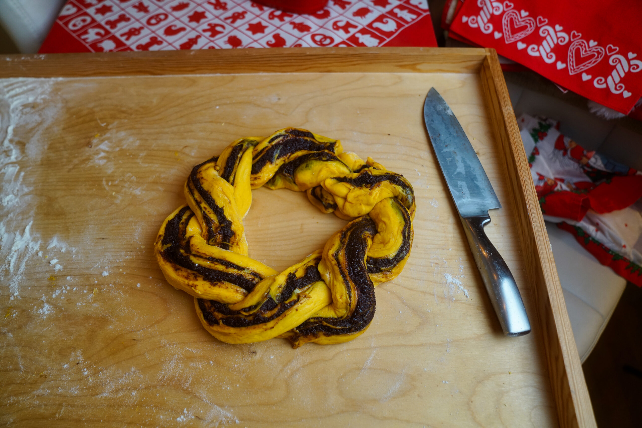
> Farther one, the shiny metal blade at (458,159) or the braided dough wreath at (309,282)?
A) the shiny metal blade B) the braided dough wreath
A
> How far from the camera would you say the kitchen knife at (474,209) is?
A) 568 millimetres B) 331 millimetres
A
> The surface at (140,26) or the knife handle at (497,278): which one is nearer the camera?
A) the surface at (140,26) B) the knife handle at (497,278)
B
> What distance is the surface at (217,85) from the camera at?
A) 1409 millimetres B) 678 millimetres C) 978 millimetres D) 471 millimetres
B
> What depth does the camera see the surface at (7,88) at?
A) 695 millimetres B) 414 millimetres
A
